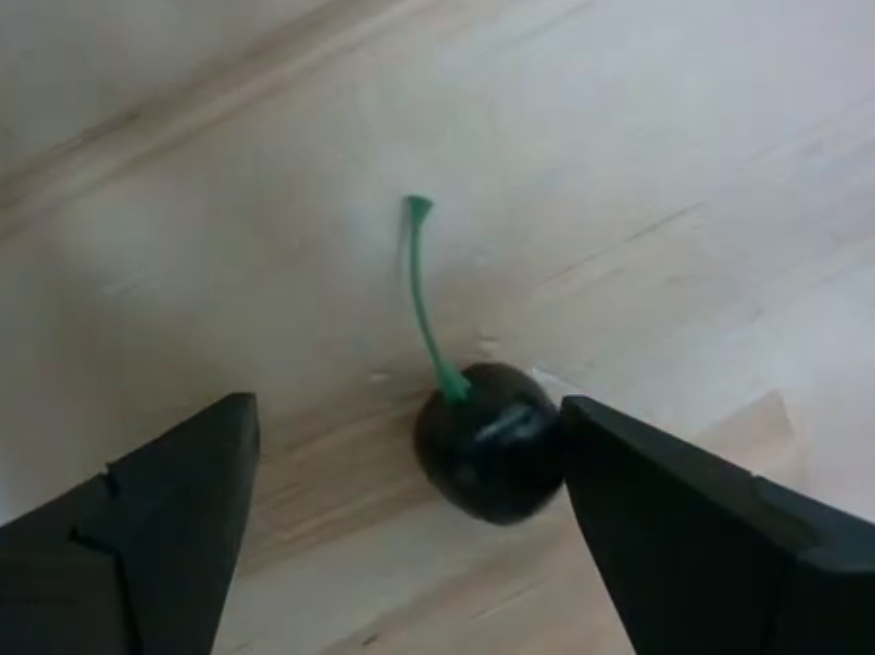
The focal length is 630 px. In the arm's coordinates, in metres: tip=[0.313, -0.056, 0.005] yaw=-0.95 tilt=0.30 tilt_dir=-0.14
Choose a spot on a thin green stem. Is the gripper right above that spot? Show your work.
Thin green stem: at (419, 290)
Spot straight below the gripper: (409, 421)
Offset right in the image ≈ 0.002 m
Offset up in the image ≈ 0.022 m
Image right, in the arm's axes = (cos(yaw), sin(yaw)) = (cos(-0.95), sin(-0.95)) = (0.582, -0.813)
Image up, in the arm's axes = (-sin(yaw), cos(yaw)) = (0.813, 0.582)
Move = offset right · image right + offset up · image up = 0.002 · (0.582, -0.813) + 0.022 · (0.813, 0.582) = (0.019, 0.011) m
New position = tip + move = (0.313, -0.056) + (0.019, 0.011) = (0.332, -0.045) m
Length of the move = √(0.019² + 0.011²) = 0.022 m
Lined up (within 0.02 m)? 0.022 ≥ 0.02, so no
